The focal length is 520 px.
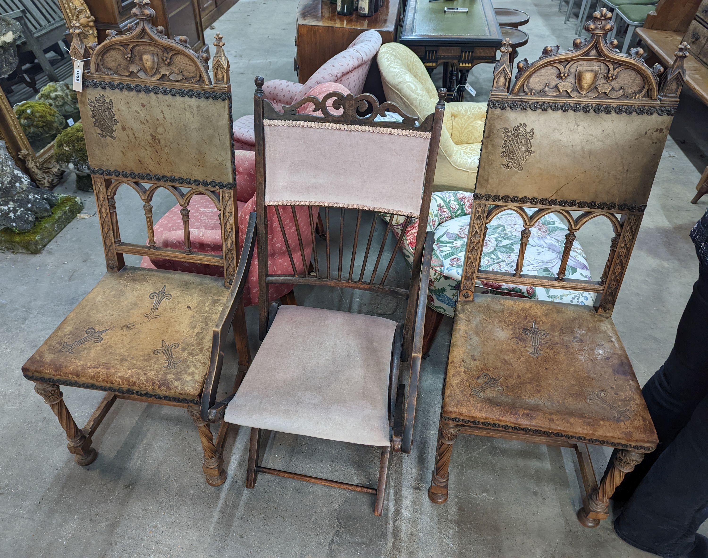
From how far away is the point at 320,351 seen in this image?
1.59 meters

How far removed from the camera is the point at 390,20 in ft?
12.1

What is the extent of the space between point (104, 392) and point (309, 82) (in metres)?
1.72

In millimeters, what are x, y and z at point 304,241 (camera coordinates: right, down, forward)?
(-192, -146, 2006)

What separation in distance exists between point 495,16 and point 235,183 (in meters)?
3.31

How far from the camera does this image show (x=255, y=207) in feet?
5.85

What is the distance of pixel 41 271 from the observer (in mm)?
2635

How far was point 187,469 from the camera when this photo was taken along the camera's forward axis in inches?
71.6

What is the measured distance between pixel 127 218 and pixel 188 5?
3.03m

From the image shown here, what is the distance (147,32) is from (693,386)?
1.84m

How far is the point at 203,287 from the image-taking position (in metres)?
1.79

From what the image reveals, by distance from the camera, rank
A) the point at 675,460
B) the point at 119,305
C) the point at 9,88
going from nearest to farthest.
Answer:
1. the point at 675,460
2. the point at 119,305
3. the point at 9,88

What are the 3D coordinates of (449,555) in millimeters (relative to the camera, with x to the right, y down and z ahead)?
(296, 857, 1602)

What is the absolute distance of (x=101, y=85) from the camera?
1.55 meters

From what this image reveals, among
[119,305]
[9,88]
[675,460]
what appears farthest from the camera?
[9,88]

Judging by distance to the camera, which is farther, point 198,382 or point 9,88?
point 9,88

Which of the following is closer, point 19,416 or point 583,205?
point 583,205

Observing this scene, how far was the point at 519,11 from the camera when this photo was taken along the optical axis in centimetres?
484

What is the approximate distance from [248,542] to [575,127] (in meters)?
1.59

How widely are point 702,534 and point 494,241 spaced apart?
1.23 meters

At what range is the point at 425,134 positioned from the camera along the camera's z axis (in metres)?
1.46

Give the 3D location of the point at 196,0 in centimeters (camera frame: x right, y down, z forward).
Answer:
(-155, -275, 510)

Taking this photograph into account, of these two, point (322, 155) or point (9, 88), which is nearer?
point (322, 155)
